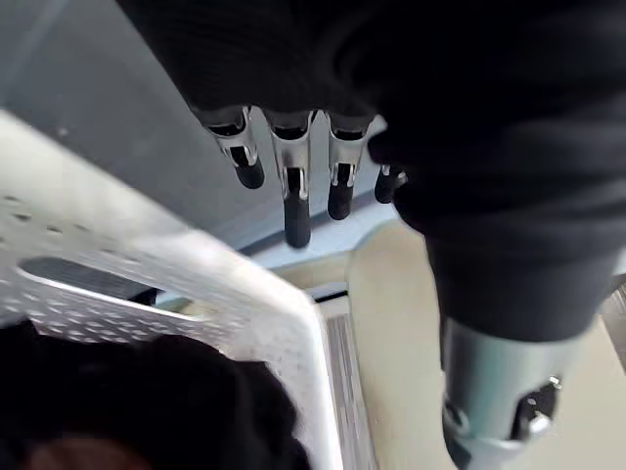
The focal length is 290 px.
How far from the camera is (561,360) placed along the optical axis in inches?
2.67

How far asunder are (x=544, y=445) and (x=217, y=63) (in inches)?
10.23

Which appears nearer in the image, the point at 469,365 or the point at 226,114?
the point at 469,365

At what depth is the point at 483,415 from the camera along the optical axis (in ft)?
0.250

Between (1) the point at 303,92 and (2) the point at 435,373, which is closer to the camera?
(1) the point at 303,92

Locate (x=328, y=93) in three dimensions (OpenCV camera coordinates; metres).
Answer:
(0.002, -0.038, 0.074)

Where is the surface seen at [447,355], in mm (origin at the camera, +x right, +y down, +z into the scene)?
(34, 29, 78)

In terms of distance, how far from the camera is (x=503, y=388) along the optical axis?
0.232 feet

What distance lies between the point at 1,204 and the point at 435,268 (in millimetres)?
116

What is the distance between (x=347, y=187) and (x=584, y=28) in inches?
5.15

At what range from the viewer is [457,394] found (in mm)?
79

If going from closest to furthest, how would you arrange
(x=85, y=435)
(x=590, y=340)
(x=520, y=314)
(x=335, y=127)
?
(x=520, y=314)
(x=85, y=435)
(x=335, y=127)
(x=590, y=340)

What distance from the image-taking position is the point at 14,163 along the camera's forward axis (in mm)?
73

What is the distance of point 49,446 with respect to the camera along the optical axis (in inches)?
3.11

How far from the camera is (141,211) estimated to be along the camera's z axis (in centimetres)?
8.6

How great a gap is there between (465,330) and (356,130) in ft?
0.290

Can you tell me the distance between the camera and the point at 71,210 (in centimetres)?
8.8

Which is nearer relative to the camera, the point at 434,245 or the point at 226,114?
the point at 434,245

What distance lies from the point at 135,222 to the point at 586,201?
0.104 metres

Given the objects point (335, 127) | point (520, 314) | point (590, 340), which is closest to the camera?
point (520, 314)

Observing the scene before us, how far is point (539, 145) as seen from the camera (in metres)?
0.044

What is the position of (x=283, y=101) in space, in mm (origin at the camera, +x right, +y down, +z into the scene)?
(-10, -40, 82)
